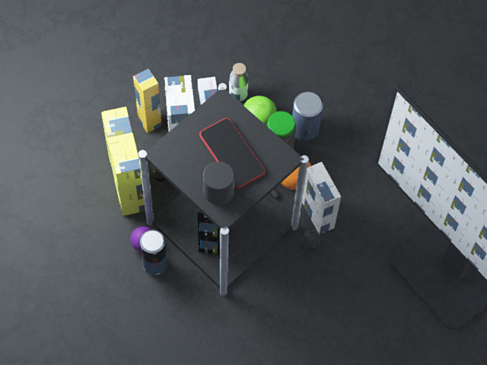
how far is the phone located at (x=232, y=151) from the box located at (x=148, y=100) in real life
0.36 m

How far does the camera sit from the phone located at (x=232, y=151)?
2.42 m

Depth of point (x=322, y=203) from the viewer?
2.59 m

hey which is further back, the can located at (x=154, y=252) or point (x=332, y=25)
point (x=332, y=25)

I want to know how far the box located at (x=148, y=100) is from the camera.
2.70 m

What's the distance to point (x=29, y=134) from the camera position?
2.82 m

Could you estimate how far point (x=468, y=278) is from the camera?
2.67 m

